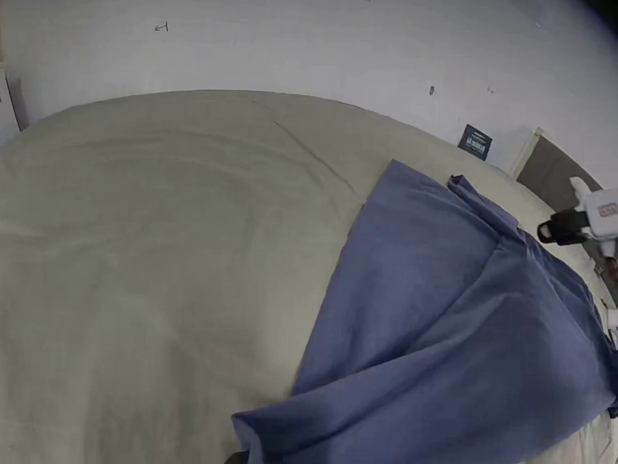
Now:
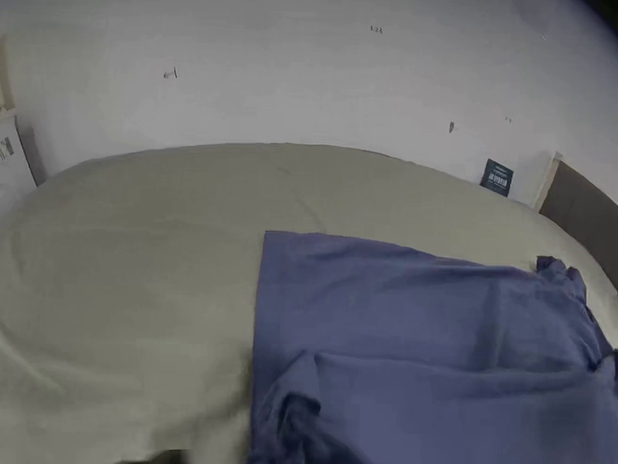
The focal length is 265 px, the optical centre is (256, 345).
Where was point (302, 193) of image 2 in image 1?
[279, 119]
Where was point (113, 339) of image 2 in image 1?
[105, 197]
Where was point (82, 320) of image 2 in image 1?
[77, 192]
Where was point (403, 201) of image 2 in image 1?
[373, 135]
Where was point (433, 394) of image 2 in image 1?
[393, 239]
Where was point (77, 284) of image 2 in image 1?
[72, 174]
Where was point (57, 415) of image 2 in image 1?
[46, 253]
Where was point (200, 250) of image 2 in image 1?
[186, 145]
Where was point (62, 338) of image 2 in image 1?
[57, 206]
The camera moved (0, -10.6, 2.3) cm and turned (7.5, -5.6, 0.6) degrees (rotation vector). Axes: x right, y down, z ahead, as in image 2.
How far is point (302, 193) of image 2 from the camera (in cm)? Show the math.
Same point in image 1: (279, 119)
Lens distortion: too large to triangulate
Depth by eye ~ 37.8 cm
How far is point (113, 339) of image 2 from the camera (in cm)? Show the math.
Same point in image 1: (105, 197)
Lens distortion: too large to triangulate
Depth by eye ~ 20.9 cm
